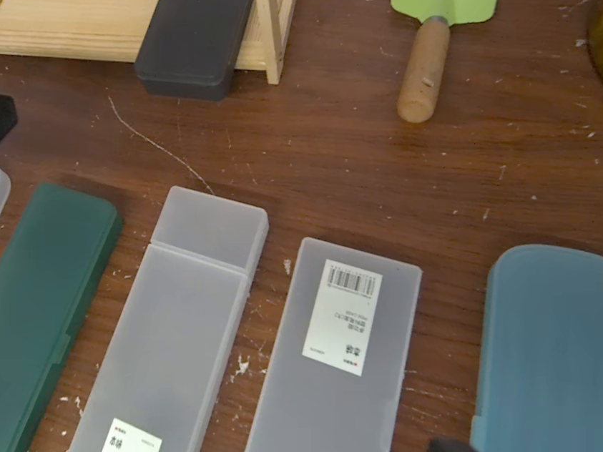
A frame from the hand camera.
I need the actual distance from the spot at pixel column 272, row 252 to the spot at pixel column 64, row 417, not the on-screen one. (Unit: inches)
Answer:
About 6.9 in
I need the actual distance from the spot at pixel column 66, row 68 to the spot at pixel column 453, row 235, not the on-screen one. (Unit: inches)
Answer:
About 13.6 in
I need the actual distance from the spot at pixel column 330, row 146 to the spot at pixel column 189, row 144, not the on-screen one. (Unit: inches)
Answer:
About 4.2 in
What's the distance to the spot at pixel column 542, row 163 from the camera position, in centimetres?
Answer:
About 35.7 cm
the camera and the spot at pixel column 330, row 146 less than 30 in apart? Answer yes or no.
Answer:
Yes
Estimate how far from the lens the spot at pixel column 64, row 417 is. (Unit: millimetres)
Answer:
About 301 mm
